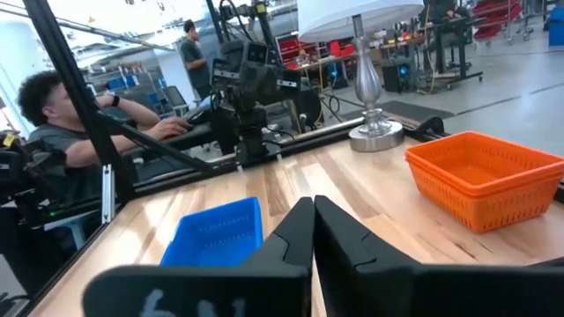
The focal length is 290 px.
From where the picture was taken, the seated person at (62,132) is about 1.172 m away.
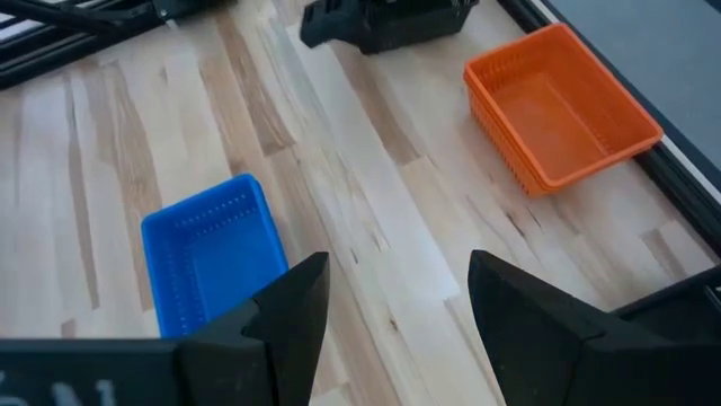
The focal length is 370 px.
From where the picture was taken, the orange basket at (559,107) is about 0.403 m away.
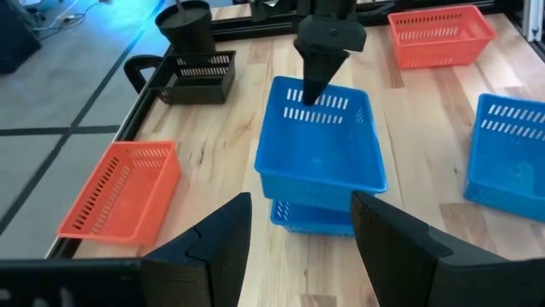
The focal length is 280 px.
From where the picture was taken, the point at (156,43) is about 2.513 m away.
